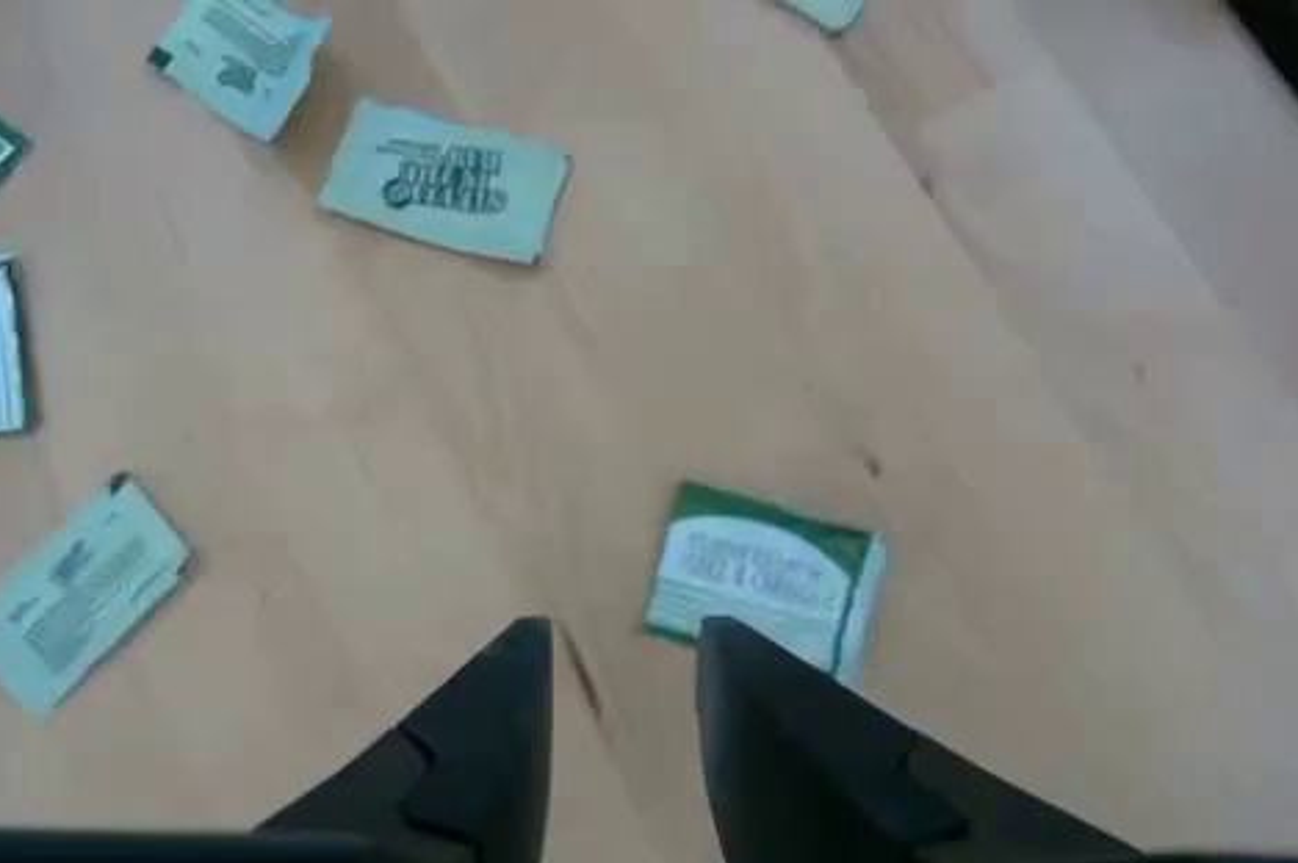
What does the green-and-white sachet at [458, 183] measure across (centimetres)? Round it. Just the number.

3

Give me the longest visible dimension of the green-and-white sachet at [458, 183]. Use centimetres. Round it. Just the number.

6

